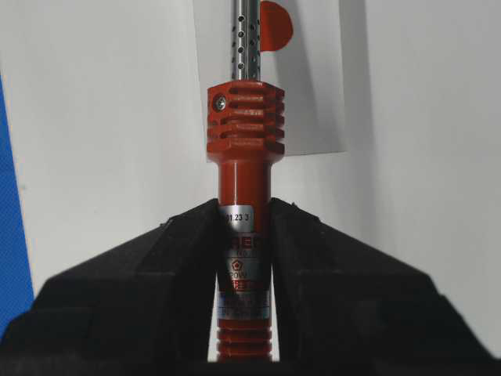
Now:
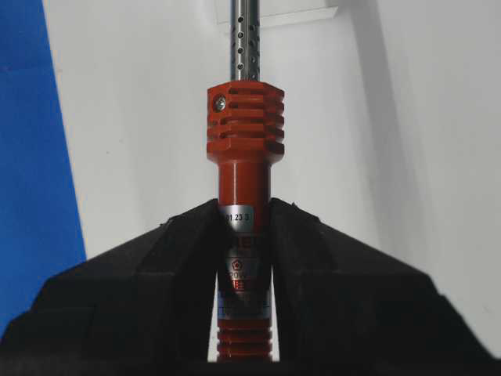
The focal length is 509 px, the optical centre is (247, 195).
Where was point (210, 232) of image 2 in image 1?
on the gripper
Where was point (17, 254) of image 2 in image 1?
out of view
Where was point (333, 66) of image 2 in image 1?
[348, 203]
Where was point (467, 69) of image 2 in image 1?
[498, 217]
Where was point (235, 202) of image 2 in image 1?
moved
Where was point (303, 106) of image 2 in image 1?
hidden
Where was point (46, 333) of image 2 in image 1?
on the gripper
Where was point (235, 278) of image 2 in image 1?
moved
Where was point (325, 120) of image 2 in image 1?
hidden
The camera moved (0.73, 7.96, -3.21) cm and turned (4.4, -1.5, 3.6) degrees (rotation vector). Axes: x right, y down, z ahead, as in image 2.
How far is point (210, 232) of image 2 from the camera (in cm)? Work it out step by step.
Match in image 1: it moves with the camera, so can't triangulate
Depth: about 13.0 cm
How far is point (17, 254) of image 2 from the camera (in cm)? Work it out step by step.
Match in image 1: out of view, so can't triangulate
Depth: about 26.6 cm
